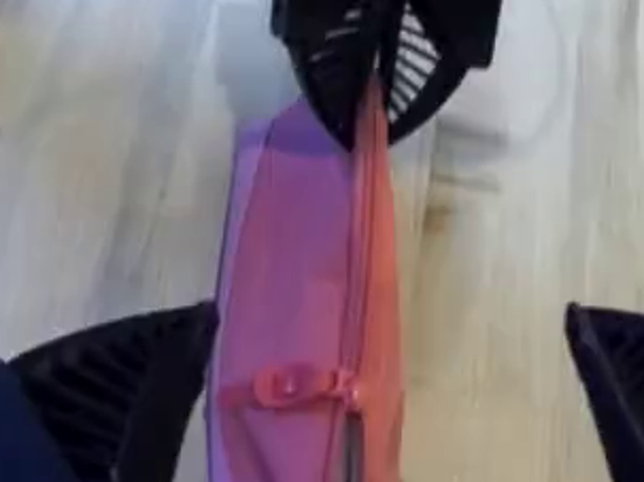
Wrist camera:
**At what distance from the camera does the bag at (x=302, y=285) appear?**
332 mm

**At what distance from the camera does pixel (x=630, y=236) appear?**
471 mm

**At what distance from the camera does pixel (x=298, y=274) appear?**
335 mm

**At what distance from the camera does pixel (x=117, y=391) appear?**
149 mm

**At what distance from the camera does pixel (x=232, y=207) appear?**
390 mm

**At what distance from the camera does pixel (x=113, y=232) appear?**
385 mm

